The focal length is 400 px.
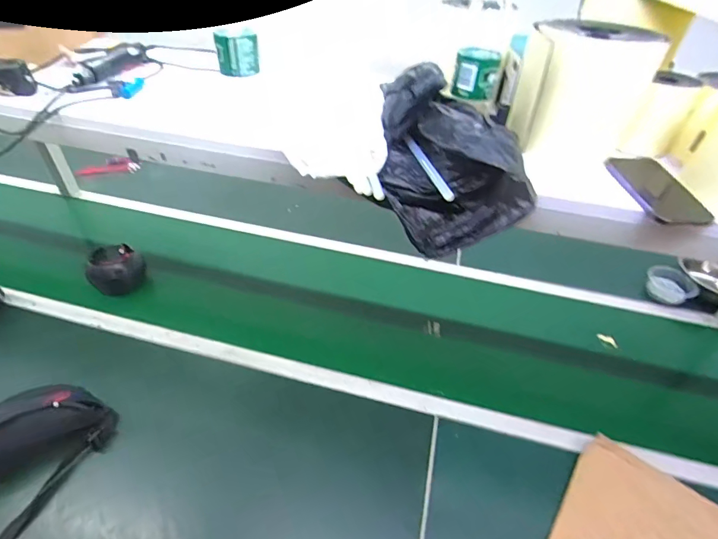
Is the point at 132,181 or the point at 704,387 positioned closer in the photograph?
the point at 704,387

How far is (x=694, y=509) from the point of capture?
66.9cm

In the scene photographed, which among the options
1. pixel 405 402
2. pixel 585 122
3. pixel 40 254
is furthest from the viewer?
pixel 40 254

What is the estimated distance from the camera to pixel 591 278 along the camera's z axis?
1.349 metres

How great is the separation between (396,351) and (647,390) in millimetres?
746

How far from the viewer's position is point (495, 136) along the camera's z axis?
19.07 inches

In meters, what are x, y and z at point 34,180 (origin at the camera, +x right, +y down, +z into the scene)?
(-1.233, -0.337, 1.520)

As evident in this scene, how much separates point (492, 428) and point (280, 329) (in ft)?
2.328

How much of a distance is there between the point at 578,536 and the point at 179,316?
1068mm

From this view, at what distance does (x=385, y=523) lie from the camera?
0.668 meters

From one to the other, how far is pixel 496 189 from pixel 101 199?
132.5 centimetres

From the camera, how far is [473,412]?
0.805m

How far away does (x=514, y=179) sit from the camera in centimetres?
46.5

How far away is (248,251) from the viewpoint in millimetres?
1212

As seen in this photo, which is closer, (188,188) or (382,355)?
(382,355)

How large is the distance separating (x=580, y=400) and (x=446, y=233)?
4.022 ft

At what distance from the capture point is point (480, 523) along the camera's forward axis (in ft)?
2.183

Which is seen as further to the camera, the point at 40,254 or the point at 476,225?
the point at 40,254

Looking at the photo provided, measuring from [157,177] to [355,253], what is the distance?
2.574 ft

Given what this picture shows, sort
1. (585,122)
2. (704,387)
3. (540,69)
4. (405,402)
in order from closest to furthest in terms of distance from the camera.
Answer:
1. (540,69)
2. (585,122)
3. (405,402)
4. (704,387)

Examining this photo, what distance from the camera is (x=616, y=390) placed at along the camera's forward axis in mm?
1264

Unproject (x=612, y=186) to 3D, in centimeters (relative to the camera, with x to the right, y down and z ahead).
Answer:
(36.2, -11.8, 57.0)

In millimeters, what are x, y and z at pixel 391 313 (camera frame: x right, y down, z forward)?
(92, 124, 1132)
